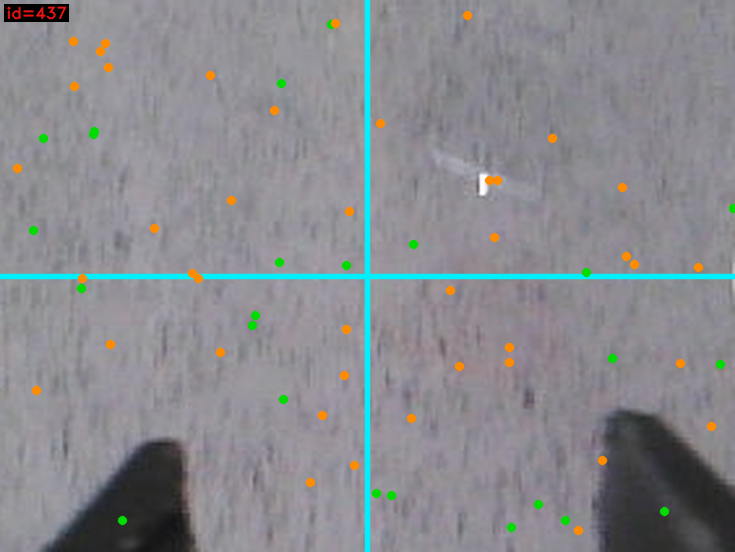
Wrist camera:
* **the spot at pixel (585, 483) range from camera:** 0.30 meters.
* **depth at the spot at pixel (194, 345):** 0.34 meters.
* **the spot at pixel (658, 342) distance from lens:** 0.33 meters.
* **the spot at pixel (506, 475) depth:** 0.30 meters.
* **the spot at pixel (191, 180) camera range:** 0.39 meters.
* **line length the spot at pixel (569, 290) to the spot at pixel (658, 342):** 0.03 meters.
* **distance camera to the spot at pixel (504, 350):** 0.33 meters.
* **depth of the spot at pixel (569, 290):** 0.35 meters.
